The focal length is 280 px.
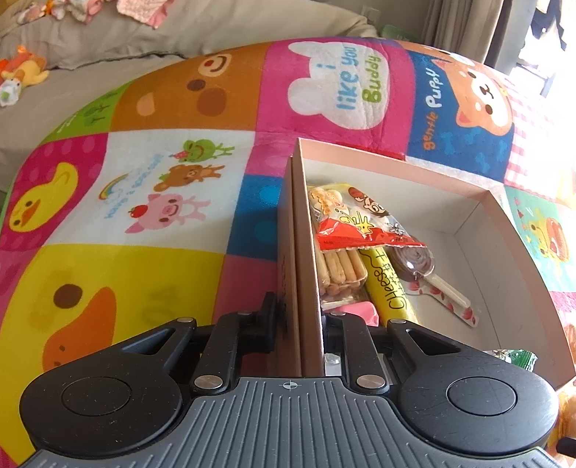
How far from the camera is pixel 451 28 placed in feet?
1.714

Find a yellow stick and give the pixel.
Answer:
[389,287]

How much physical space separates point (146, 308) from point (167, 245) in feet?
0.171

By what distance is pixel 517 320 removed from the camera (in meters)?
0.150

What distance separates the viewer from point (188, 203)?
21.9 centimetres

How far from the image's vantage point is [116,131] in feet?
0.937

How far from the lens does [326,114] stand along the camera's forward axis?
311mm

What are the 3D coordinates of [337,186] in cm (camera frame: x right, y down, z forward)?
(3.5, -3.3, 19.0)

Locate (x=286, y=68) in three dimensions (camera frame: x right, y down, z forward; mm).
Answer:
(-2, -201, 291)

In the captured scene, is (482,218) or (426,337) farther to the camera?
(482,218)

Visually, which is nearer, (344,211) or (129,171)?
(344,211)

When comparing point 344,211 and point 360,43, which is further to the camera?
point 360,43

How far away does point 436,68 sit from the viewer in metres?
0.300

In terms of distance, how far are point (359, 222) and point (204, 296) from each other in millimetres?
104

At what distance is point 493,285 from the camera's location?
0.184m

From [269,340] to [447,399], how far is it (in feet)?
0.201

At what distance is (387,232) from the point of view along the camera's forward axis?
167 millimetres

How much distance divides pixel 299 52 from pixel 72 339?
37.2 centimetres
